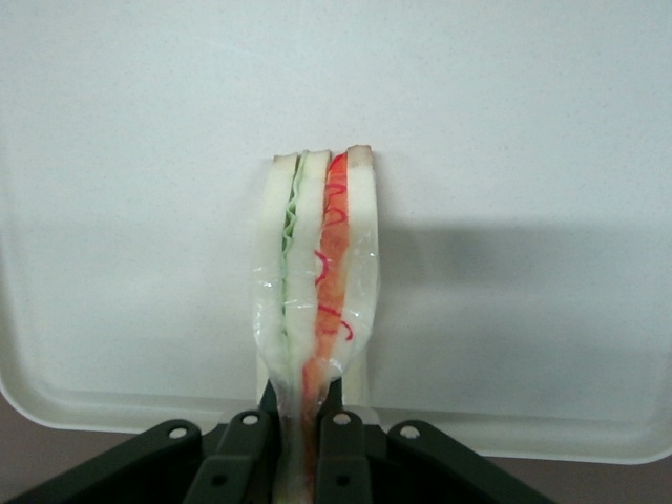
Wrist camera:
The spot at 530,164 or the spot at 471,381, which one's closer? It's the spot at 530,164.
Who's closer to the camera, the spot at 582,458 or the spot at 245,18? the spot at 245,18
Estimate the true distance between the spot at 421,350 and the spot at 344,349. Straight line: 8.8 centimetres.
